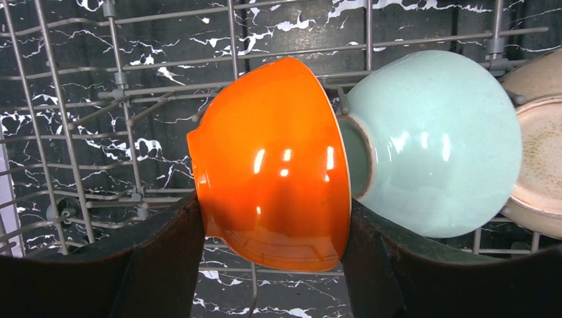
true distance the orange bowl near x=266, y=144 to the mint green bowl near x=430, y=125 (cm) = 8.9
the orange bowl near x=266, y=144 - width (cm) = 6.2
